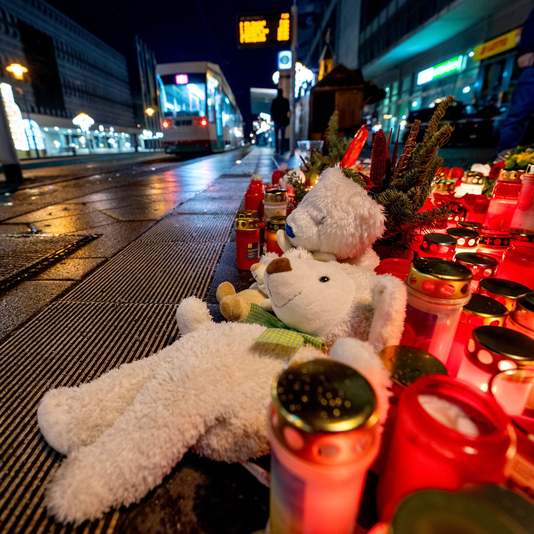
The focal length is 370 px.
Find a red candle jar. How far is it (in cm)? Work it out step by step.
Position in the image: (442, 442)
Opposite edges: (377, 492), (497, 403)
Apparent size = sqrt((497 - 377)**2 + (492 - 403)**2) = 149 px
True size ~ 8.5 cm
Distance from the camera = focal length * true size / apparent size = 370 * 8.5 / 149 = 21.1 cm
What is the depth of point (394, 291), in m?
0.27
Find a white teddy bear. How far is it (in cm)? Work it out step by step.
Position in the image: (211, 385)
Opposite edges: (48, 487), (400, 281)
Apparent size = sqrt((400 - 48)**2 + (487 - 281)**2) = 408 px
True size ~ 32.9 cm
Distance from the camera = focal length * true size / apparent size = 370 * 32.9 / 408 = 29.8 cm
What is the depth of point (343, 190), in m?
0.38
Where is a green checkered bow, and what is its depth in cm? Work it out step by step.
Position in the image: (280, 330)
Opposite edges: (247, 315), (325, 349)
Apparent size = sqrt((325 - 247)**2 + (349 - 315)**2) = 85 px
True size ~ 7.5 cm
Distance from the camera = focal length * true size / apparent size = 370 * 7.5 / 85 = 32.6 cm
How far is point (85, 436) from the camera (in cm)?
30.1
